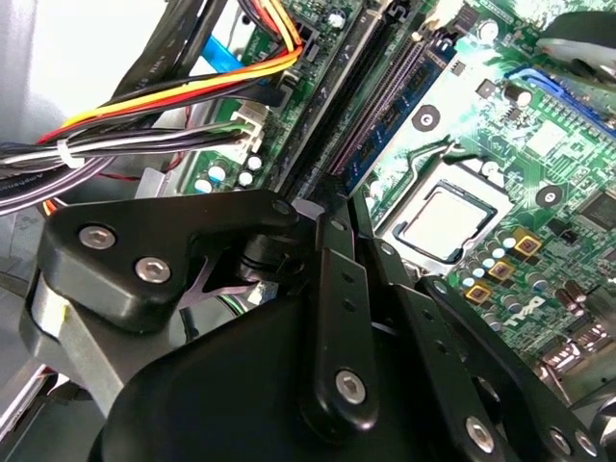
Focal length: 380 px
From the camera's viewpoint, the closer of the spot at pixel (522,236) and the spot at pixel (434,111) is the spot at pixel (434,111).
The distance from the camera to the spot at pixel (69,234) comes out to 2.8 in.
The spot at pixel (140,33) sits 6.5 in from the camera.
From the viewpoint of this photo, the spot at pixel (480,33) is 5.7 in away.
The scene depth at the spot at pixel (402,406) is 3.0 in.
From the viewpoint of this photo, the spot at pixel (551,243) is 7.8 in away.
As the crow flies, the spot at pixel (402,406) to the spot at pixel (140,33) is 6.9 in.
